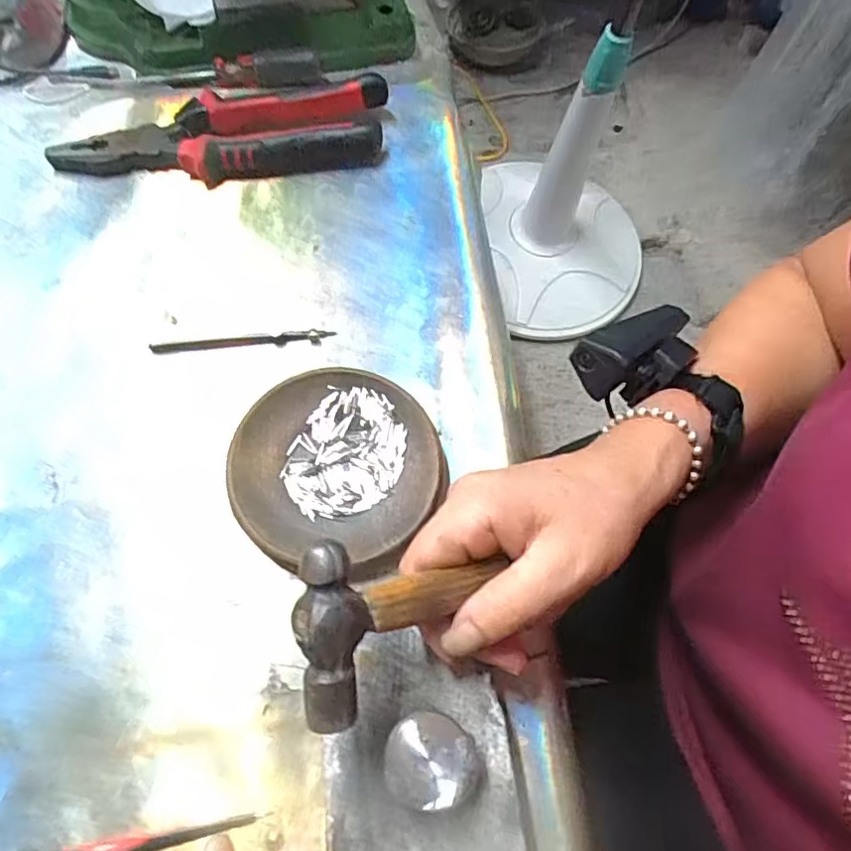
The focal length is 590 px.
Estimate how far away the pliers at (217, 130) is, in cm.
40.5
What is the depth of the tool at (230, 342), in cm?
36.0
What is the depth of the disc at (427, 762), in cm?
24.2
